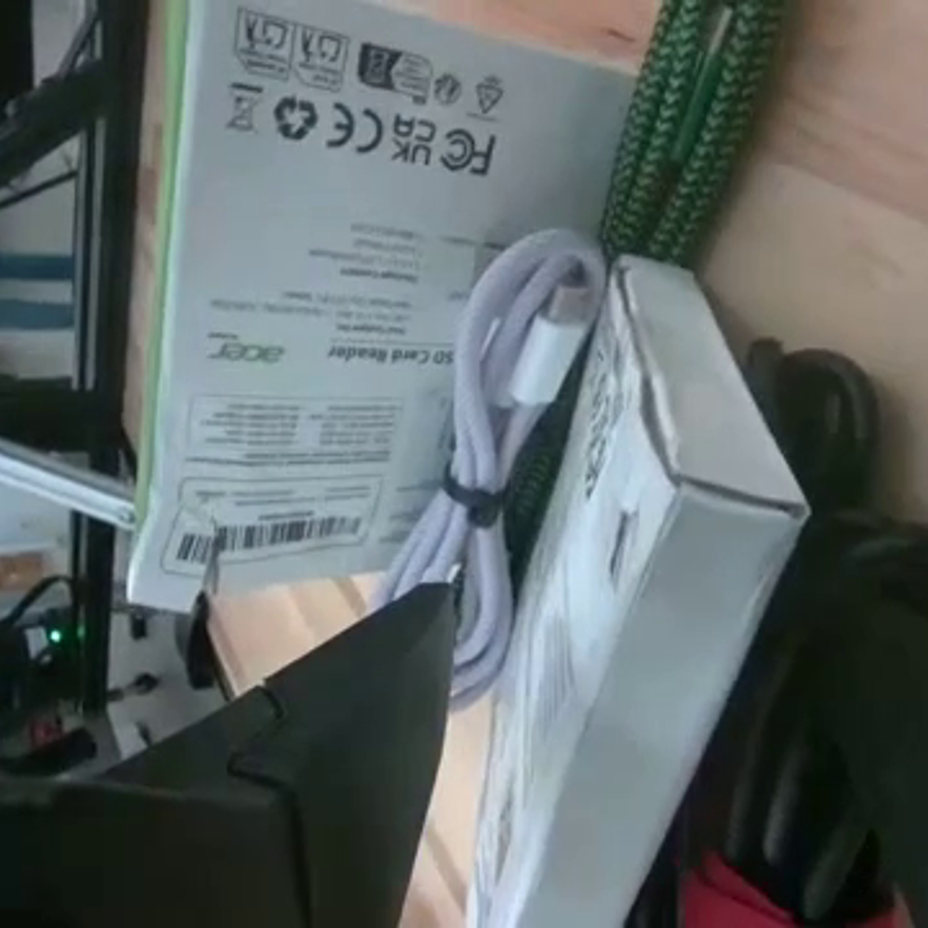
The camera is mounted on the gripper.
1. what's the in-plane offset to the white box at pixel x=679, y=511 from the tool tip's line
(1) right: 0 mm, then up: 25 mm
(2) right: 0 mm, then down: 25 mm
(1) right: 0 mm, then up: 25 mm
